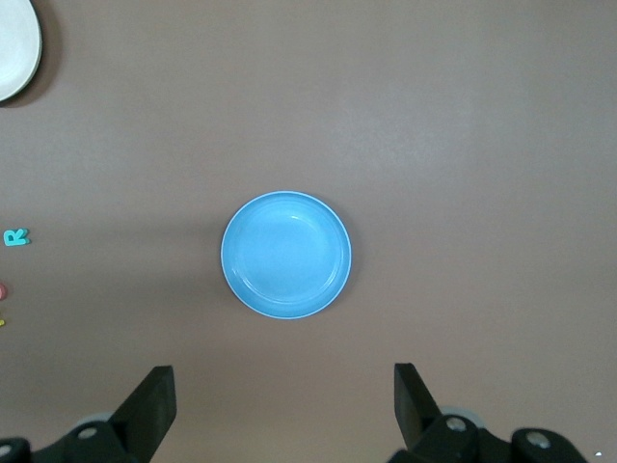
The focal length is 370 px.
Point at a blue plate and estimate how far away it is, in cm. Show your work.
Position in the image: (285, 250)
Endpoints: (221, 255), (350, 255)
Size in the image = 350 − 221 = 129 px
True size ≈ 19.6 cm
Depth = focal length × true size / size in the image = 370 × 19.6 / 129 = 56.2 cm
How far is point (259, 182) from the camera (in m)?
0.57
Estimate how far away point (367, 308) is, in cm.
59.6
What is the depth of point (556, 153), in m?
0.55
